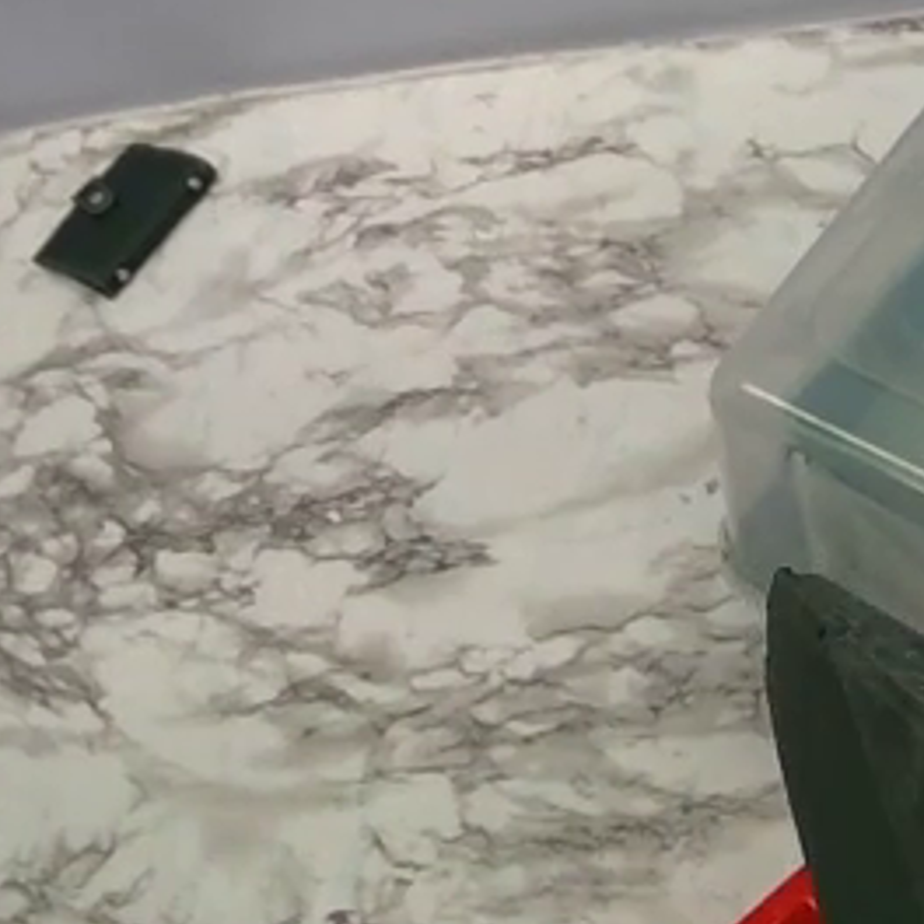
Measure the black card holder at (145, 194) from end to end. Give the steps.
Real size ≈ 10.6 cm
Edges: (67, 279), (177, 151)
Size in pixels = √((177 − 67)² + (279 − 151)²) = 169 px
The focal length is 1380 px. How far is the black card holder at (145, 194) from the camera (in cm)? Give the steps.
Depth = focal length × real size / size in pixels = 1380 × 10.6 / 169 = 86.6 cm
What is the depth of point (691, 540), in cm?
59.9
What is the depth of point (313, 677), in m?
0.633
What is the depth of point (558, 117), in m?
0.774
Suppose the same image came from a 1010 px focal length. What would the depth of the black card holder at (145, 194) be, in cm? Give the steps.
Depth = focal length × real size / size in pixels = 1010 × 10.6 / 169 = 63.3 cm
